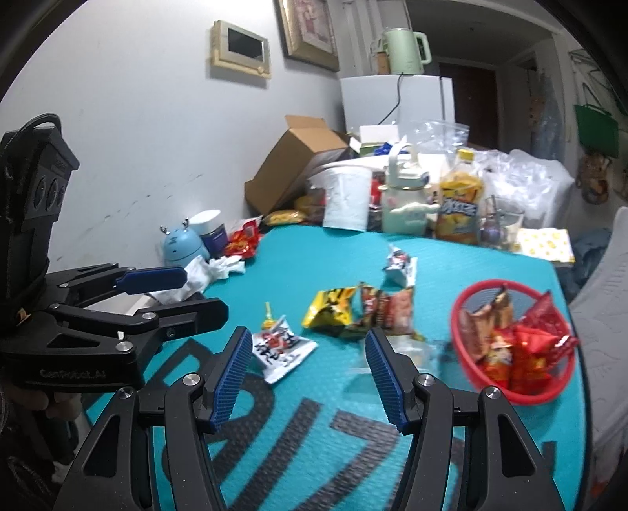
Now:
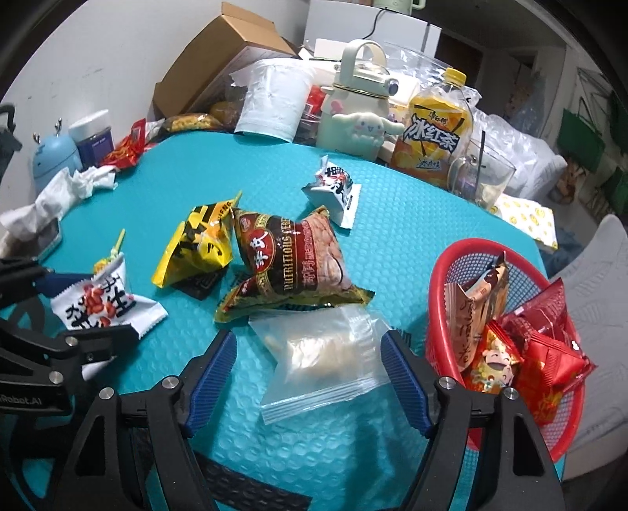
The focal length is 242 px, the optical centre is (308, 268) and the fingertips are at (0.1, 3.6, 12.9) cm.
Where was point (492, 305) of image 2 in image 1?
[499, 318]
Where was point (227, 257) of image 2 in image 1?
[348, 320]
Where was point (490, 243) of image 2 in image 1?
[495, 280]
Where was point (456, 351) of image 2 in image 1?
[474, 345]
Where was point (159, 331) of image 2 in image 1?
[314, 354]
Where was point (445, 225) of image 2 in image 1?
[474, 273]
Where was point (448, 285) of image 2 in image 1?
[461, 311]
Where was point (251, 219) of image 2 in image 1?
[368, 289]
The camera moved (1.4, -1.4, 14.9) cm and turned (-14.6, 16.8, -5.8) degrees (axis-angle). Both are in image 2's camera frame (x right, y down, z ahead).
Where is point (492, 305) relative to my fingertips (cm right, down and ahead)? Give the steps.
In image 1: (499, 318)
Lens distortion: too large to triangulate
Depth ≈ 13.9 cm
Right of the camera ≈ 13.5 cm
Down from the camera ≈ 2.7 cm
Offset = (right, down, depth) - fingertips = (13.5, 2.7, 13.9) - (0.1, 3.6, 12.9) = (13.4, -0.9, 1.0) cm
Between the fingers? no
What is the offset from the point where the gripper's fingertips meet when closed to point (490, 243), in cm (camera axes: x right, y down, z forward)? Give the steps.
In image 1: (495, 280)
Lens distortion: too large to triangulate
Depth ≈ 15.5 cm
Right of the camera ≈ 14.7 cm
Down from the camera ≈ -2.1 cm
Offset = (right, down, depth) - fingertips = (14.7, -2.1, 15.5) - (0.1, 3.6, 12.9) = (14.6, -5.7, 2.6) cm
Between the fingers? no
